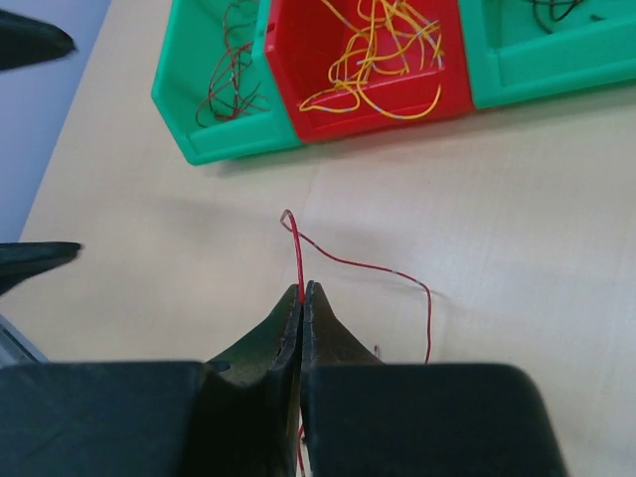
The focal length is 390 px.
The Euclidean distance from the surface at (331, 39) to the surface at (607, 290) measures 253 mm.
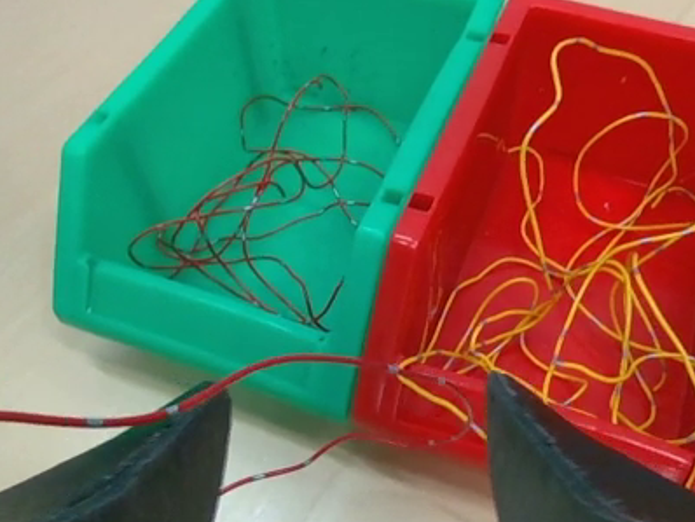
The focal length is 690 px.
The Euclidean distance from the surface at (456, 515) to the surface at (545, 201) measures 148 mm.
